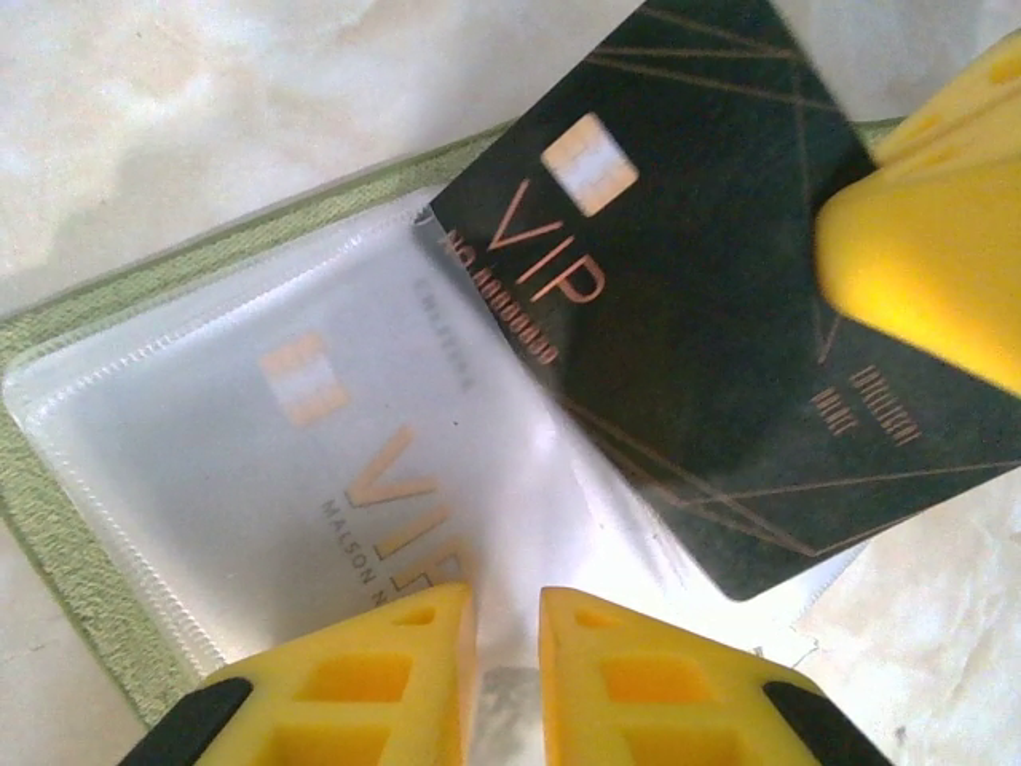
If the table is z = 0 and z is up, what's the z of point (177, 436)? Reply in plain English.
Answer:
Relative to the table, the height of point (177, 436) is 0.0 cm.
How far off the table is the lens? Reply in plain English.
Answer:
The lens's height over the table is 9.6 cm.
